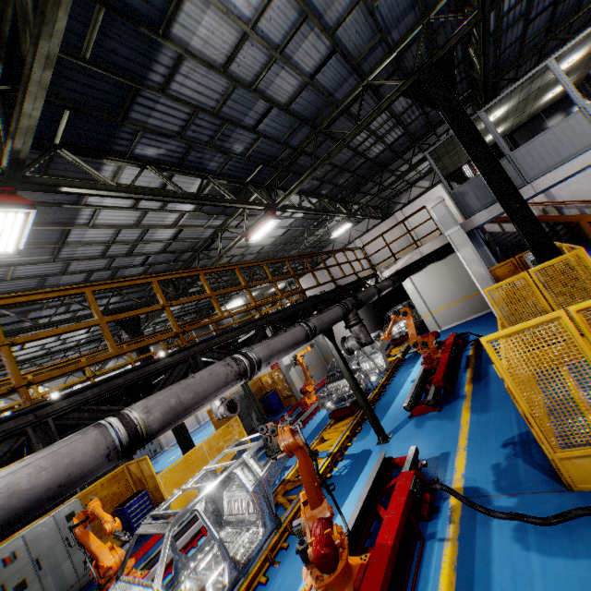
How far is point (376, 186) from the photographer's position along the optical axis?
1875cm

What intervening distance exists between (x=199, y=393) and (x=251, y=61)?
691cm

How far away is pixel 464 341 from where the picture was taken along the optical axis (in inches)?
472

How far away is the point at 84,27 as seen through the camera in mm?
4539

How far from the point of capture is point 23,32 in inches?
148

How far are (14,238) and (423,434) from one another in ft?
31.4

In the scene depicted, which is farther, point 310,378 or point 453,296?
point 453,296

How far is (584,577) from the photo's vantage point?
9.82 feet

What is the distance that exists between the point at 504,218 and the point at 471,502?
18.5m

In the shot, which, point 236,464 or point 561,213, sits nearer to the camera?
point 236,464

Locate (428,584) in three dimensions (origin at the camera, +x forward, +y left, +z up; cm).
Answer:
(371, -167, -362)

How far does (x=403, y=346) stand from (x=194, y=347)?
42.7ft

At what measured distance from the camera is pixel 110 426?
3.15 meters

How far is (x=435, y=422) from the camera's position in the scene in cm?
724

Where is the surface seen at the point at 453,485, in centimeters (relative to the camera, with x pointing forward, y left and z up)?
(503, -270, -323)

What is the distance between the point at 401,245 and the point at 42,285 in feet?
72.5

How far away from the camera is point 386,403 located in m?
10.0

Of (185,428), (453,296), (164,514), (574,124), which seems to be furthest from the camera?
(453,296)

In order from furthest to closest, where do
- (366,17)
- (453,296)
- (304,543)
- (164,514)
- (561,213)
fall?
(561,213), (453,296), (366,17), (164,514), (304,543)

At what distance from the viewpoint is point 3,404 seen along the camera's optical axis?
19938 mm

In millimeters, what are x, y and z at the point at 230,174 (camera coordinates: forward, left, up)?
(9883, 2177, 4030)

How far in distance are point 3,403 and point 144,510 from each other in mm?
17699

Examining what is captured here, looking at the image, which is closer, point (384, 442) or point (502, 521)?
point (502, 521)
